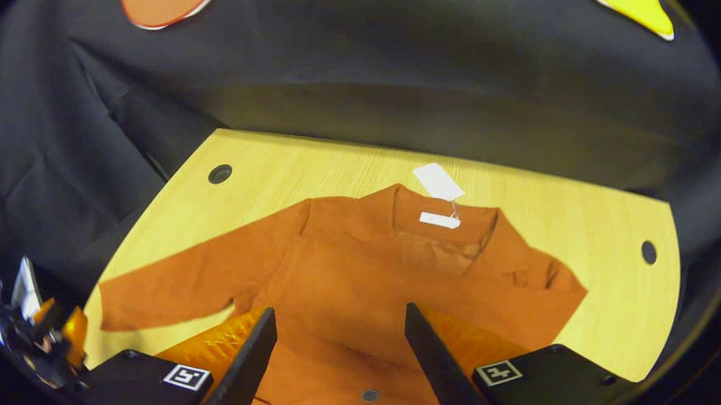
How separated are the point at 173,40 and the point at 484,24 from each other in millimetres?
452

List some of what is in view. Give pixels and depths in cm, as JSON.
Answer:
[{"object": "rust jacket", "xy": [373, 302], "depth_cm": 30.1}]

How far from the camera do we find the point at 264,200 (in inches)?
17.41

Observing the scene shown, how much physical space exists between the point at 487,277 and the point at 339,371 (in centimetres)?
21.6

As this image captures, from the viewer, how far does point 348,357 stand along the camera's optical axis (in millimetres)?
264

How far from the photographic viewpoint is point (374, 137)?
1.506 feet

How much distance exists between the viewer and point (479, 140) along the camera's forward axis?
384mm

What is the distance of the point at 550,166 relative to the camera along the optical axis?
1.250ft

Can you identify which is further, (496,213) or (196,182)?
(196,182)

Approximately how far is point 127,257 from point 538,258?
70.5 centimetres

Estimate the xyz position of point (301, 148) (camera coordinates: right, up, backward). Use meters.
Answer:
(-0.114, 0.118, -0.510)

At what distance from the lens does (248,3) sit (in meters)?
0.223

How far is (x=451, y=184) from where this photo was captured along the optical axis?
0.419 metres

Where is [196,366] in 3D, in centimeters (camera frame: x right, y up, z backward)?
(-6.0, -7.2, -7.1)

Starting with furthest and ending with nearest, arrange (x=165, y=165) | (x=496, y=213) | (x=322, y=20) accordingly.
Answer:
(x=165, y=165), (x=496, y=213), (x=322, y=20)

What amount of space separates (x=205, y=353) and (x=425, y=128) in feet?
1.342

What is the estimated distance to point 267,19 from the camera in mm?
250

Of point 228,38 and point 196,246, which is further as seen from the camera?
point 196,246
